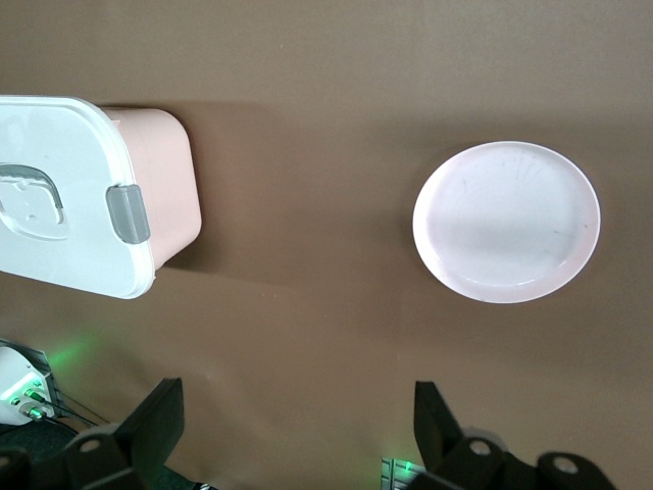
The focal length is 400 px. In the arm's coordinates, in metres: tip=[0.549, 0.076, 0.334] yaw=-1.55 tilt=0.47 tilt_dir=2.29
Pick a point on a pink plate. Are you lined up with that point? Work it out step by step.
Pink plate: pixel (507, 222)
Spot straight below the gripper: (421, 191)
Offset right in the picture ≈ 0.093 m
Offset up in the picture ≈ -0.029 m
Picture right, in the arm's axes = (cos(yaw), sin(yaw)) = (cos(-1.55), sin(-1.55)) = (0.021, -1.000)
Picture up, in the arm's axes = (-sin(yaw), cos(yaw)) = (1.000, 0.021)
Move = offset right · picture right + offset up · picture up = 0.093 · (0.021, -1.000) + (-0.029) · (1.000, 0.021) = (-0.027, -0.094) m
New position = tip + move = (0.549, 0.076) + (-0.027, -0.094) = (0.522, -0.018) m
Distance to move = √((-0.027)² + (-0.094)²) = 0.098 m
Lined up (within 0.02 m)? 0.098 ≥ 0.02, so no
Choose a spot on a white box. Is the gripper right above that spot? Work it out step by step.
White box: pixel (61, 205)
Spot straight below the gripper: (421, 191)
Offset right in the picture ≈ -0.392 m
Offset up in the picture ≈ -0.015 m
Picture right, in the arm's axes = (cos(yaw), sin(yaw)) = (cos(-1.55), sin(-1.55)) = (0.021, -1.000)
Picture up, in the arm's axes = (-sin(yaw), cos(yaw)) = (1.000, 0.021)
Move = offset right · picture right + offset up · picture up = -0.392 · (0.021, -1.000) + (-0.015) · (1.000, 0.021) = (-0.023, 0.392) m
New position = tip + move = (0.549, 0.076) + (-0.023, 0.392) = (0.526, 0.468) m
Distance to move = √((-0.023)² + 0.392²) = 0.393 m
Lined up (within 0.02 m)? 0.393 ≥ 0.02, so no
